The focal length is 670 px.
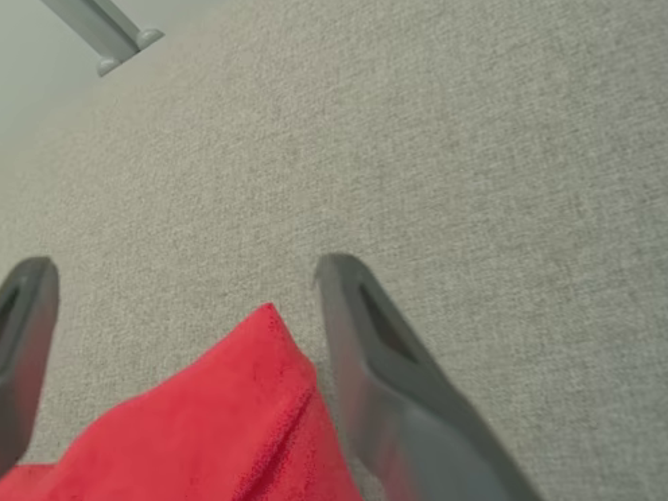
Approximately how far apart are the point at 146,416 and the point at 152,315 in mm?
78

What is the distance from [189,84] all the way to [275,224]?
13.6 centimetres

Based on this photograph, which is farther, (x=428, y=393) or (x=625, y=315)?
(x=625, y=315)

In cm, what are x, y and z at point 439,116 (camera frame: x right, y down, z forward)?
(3.5, -4.6, 24.5)

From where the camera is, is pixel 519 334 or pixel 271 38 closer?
pixel 519 334

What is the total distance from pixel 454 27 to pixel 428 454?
0.215 metres

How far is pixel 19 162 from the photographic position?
1.498 feet

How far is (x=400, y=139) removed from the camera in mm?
248

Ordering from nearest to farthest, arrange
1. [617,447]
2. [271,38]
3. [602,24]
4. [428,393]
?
[428,393], [617,447], [602,24], [271,38]

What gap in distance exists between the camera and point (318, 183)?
0.845ft

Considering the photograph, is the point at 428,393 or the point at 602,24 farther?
the point at 602,24

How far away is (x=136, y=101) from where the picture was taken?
1.252 feet

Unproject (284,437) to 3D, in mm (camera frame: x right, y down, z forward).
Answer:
(-13, 47, 174)

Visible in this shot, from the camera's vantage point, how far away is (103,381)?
26.6 cm

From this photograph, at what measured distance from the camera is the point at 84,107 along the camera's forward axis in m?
0.428

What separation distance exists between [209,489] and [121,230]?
0.171m

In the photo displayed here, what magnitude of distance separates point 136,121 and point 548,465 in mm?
277

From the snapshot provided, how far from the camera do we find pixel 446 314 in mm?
207

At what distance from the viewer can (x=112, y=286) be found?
29.3cm

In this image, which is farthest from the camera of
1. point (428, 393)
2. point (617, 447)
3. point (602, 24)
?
point (602, 24)

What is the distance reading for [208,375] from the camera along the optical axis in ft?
0.631

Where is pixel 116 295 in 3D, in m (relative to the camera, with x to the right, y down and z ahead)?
(-0.096, 0.021, 0.289)

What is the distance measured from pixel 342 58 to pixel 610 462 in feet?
0.607
